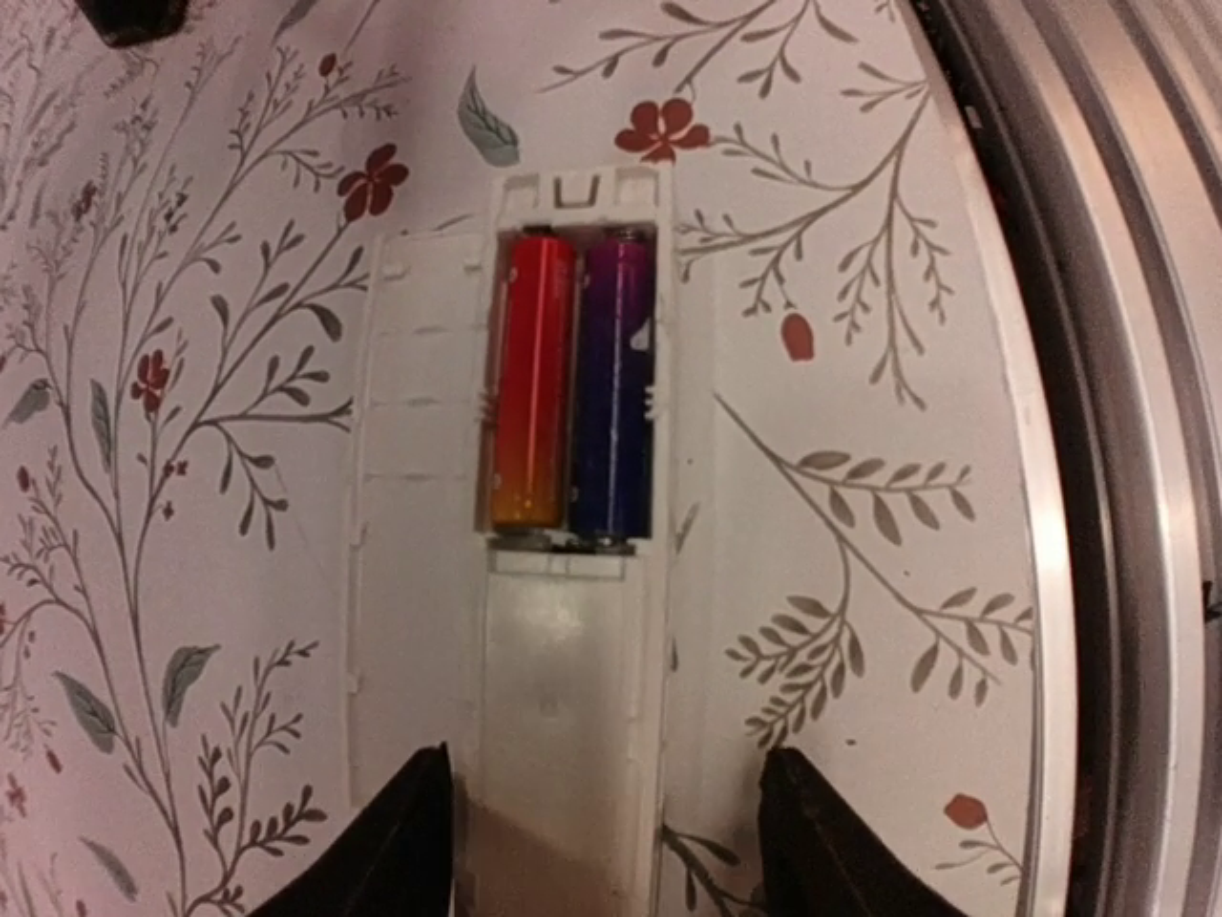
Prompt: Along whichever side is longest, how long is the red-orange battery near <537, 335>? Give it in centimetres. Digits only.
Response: 4.3

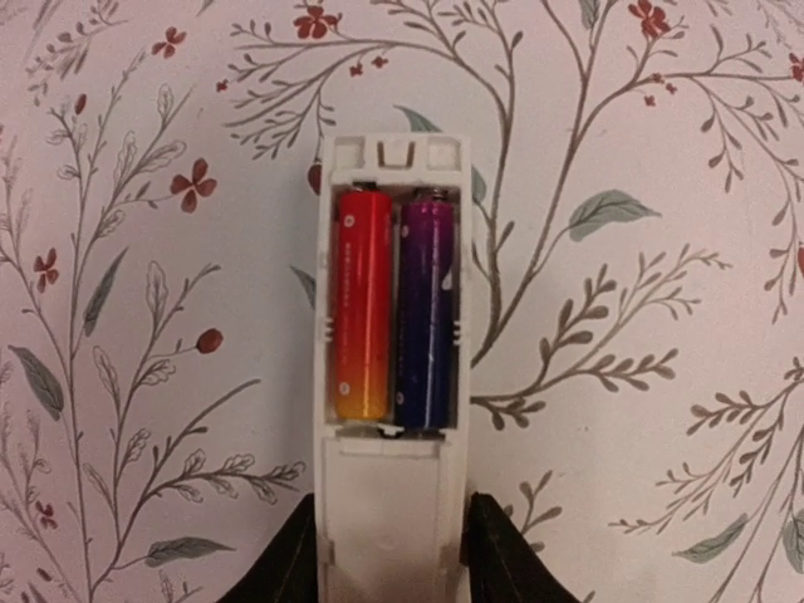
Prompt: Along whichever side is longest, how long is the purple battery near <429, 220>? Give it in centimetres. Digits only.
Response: 4.7

